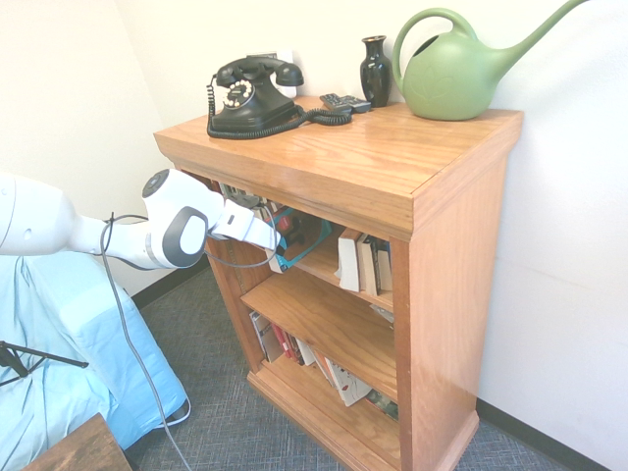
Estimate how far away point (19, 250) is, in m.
0.502
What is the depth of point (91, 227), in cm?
65.9
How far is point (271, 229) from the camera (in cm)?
77.0
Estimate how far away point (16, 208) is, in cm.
48.0
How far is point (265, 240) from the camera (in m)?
0.765
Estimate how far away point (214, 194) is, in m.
0.748
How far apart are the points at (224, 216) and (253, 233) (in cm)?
6.6
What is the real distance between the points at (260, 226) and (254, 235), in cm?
2.3
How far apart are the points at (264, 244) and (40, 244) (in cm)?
36.8
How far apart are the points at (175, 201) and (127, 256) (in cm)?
15.3
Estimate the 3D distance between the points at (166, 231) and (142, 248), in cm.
7.1
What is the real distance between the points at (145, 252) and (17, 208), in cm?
22.9
